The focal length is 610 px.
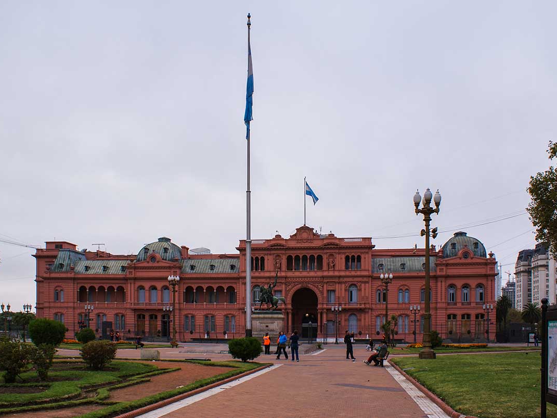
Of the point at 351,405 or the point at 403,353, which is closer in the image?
the point at 351,405

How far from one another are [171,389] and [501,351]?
3511 cm

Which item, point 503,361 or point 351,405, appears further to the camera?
point 503,361

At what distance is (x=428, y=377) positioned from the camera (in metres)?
23.7

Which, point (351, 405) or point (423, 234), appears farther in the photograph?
point (423, 234)

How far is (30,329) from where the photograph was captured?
45808 mm

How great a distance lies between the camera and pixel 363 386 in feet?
74.2

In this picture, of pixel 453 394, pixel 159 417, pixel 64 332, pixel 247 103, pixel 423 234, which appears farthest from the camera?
pixel 64 332

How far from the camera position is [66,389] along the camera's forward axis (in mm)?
18495

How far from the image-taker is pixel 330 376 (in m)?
26.6

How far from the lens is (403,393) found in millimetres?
20576

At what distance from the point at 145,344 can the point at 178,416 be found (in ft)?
175

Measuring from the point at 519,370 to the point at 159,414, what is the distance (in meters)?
15.4

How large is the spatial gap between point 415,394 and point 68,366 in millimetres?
15892

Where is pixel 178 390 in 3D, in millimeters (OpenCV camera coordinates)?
(-3163, 5700, 19251)

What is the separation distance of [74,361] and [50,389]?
12.5 metres

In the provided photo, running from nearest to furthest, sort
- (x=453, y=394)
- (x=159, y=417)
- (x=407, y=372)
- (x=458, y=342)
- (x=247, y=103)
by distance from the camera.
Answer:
(x=159, y=417)
(x=453, y=394)
(x=407, y=372)
(x=247, y=103)
(x=458, y=342)

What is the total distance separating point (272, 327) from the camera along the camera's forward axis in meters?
54.2

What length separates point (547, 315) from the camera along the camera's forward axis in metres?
13.3

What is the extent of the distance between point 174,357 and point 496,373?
75.8 feet

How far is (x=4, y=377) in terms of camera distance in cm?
2059

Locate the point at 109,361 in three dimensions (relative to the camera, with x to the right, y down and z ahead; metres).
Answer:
(-7.15, 6.45, 25.81)

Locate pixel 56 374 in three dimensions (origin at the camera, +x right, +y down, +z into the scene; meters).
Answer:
(-8.47, 6.30, 23.27)
